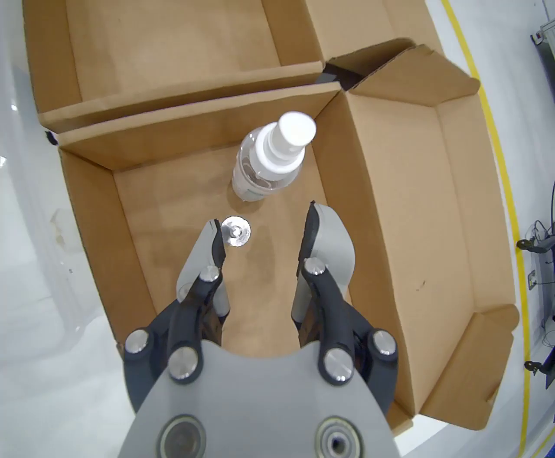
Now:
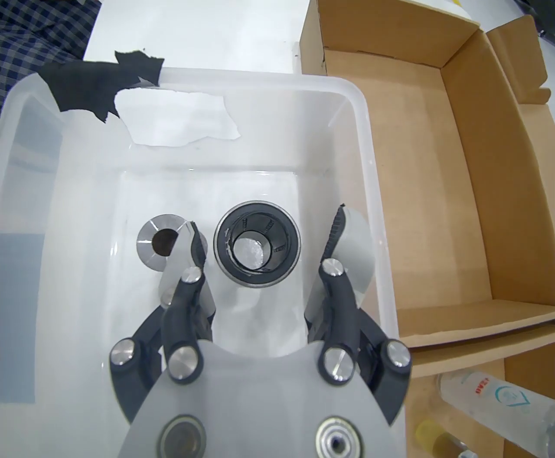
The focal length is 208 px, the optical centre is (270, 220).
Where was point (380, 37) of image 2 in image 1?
out of view
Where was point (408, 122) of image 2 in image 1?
out of view
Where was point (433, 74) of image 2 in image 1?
out of view
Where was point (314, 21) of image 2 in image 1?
out of view
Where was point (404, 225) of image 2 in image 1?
[173, 45]
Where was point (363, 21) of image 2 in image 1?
out of view
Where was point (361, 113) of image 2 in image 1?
out of view
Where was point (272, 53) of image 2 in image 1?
out of view
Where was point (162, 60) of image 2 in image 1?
out of view
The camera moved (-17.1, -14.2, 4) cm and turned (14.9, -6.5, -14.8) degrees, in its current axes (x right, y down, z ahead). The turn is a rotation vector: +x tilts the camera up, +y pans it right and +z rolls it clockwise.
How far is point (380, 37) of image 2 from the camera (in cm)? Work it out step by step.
In image 1: out of view, so can't triangulate
Depth ≈ 23.2 cm
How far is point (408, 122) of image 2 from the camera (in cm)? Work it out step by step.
In image 1: out of view, so can't triangulate
Depth ≈ 23.9 cm
